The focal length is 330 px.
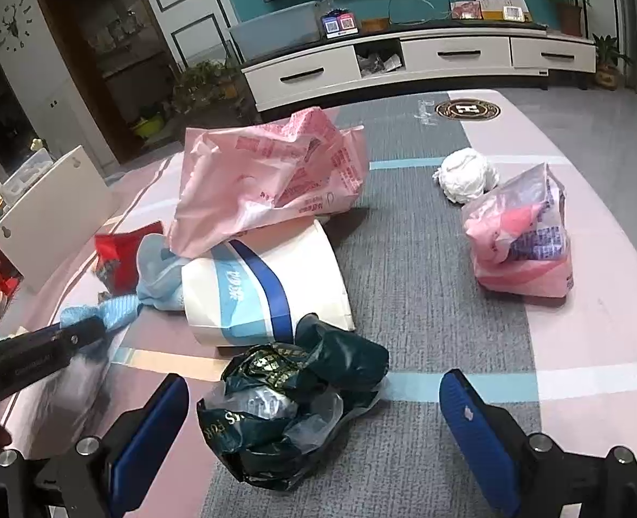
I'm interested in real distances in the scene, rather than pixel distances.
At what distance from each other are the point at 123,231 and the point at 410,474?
0.399 metres

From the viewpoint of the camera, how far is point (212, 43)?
5.545 feet

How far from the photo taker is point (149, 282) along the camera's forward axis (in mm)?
203

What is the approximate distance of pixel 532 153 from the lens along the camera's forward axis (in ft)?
0.829

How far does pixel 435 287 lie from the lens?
182 mm

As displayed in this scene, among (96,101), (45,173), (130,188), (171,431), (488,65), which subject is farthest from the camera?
(96,101)

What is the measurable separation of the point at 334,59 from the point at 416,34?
44.0 cm

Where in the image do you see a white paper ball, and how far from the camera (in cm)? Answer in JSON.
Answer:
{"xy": [468, 176], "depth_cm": 20.9}

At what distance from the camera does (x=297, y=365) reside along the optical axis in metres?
0.117

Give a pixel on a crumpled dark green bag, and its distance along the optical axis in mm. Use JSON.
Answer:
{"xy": [290, 409], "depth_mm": 111}

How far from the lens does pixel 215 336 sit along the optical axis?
16.4 cm

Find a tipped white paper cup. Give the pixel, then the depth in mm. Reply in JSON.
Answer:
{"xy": [268, 289], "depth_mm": 171}

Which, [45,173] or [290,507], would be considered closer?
[290,507]

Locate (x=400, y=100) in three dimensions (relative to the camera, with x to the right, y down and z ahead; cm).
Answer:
(11.0, -21.7, 41.1)

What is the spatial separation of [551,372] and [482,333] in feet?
0.139

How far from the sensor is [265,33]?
57.91 inches

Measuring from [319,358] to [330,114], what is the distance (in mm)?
393

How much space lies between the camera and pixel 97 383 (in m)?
0.198

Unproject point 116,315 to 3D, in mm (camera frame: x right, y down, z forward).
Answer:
(-163, 43, 232)

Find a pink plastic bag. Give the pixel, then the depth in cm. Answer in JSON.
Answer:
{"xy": [268, 176], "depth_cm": 17.4}

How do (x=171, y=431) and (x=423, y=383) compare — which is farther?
(x=423, y=383)
